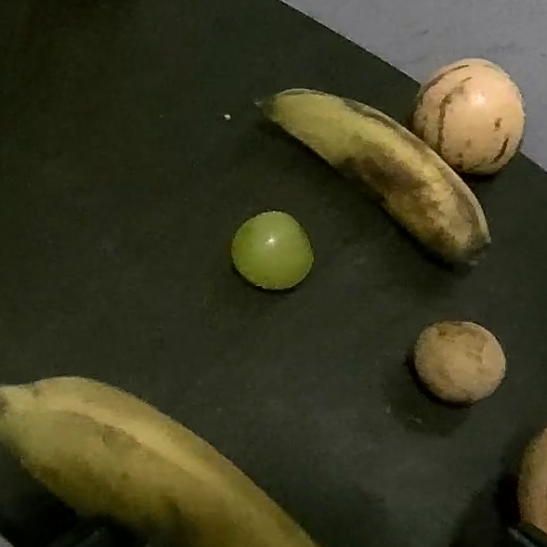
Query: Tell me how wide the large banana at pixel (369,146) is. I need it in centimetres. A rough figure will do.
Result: ~3cm
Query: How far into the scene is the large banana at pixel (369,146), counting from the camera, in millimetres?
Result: ~259mm
